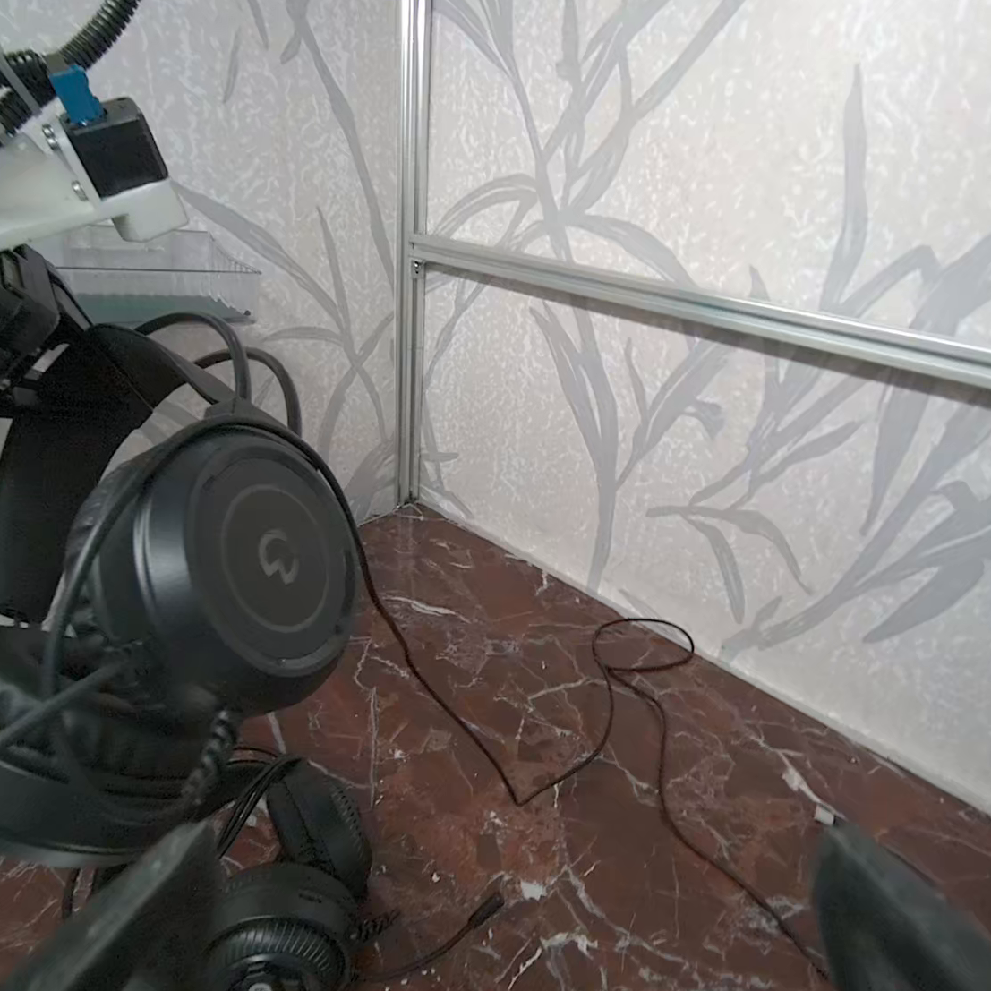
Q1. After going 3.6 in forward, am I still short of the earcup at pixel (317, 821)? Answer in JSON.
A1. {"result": true}

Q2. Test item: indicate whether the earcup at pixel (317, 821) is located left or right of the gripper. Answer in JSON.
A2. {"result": "left"}

